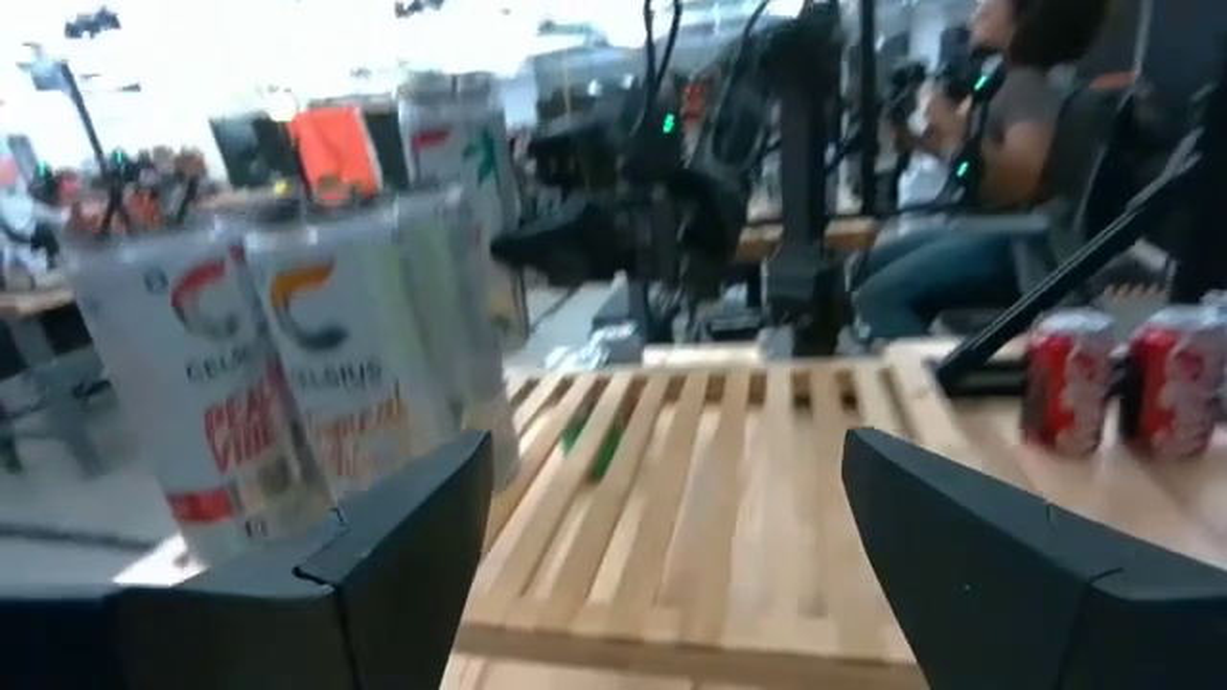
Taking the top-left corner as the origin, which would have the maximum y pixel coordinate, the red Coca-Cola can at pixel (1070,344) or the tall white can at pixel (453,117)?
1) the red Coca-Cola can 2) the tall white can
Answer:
1
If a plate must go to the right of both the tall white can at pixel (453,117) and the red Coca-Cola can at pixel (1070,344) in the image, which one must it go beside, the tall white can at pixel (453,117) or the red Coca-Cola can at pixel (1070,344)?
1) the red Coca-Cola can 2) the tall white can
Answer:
1
